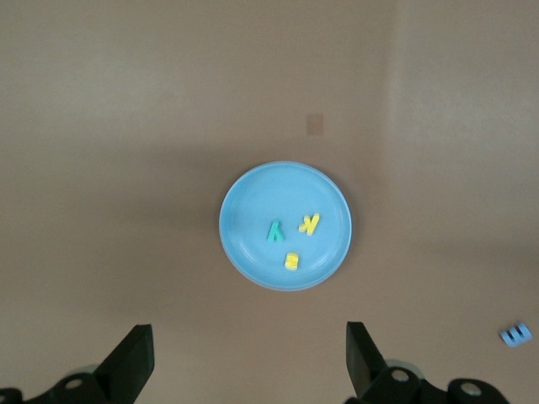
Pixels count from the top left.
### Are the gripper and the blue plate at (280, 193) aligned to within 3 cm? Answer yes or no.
No

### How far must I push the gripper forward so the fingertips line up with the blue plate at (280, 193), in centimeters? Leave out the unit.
33.5

